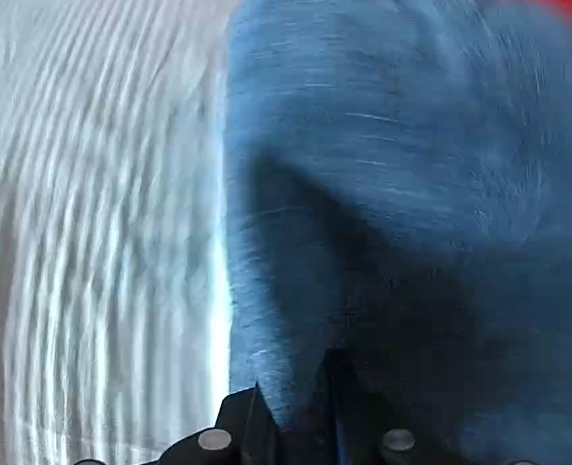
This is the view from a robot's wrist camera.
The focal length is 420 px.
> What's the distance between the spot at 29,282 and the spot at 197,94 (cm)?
roughly 15.4 cm
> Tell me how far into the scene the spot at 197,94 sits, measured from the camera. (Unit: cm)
roughly 25.5 cm
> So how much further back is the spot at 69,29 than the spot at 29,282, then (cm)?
roughly 7.0 cm
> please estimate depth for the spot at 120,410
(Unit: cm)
roughly 17.4 cm
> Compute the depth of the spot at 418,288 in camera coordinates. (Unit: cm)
roughly 15.7 cm
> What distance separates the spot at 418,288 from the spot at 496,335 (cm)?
roughly 4.3 cm
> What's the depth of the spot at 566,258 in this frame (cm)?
roughly 16.3 cm
